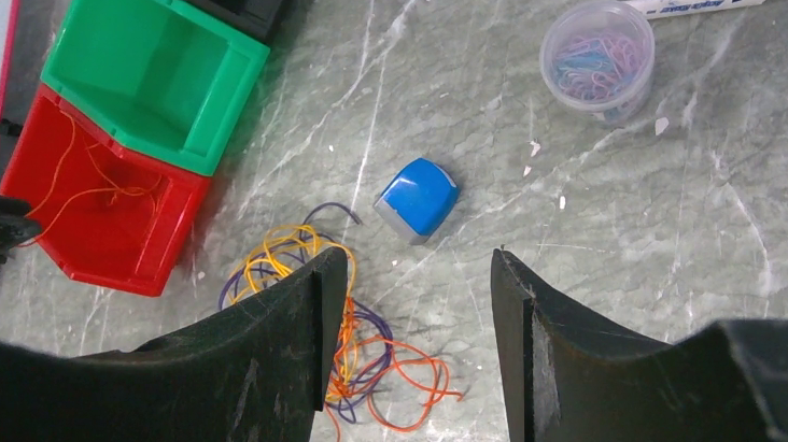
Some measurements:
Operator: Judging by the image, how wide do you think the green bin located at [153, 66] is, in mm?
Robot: 121 mm
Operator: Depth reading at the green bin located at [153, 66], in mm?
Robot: 470 mm
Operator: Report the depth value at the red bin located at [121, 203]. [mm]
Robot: 476 mm
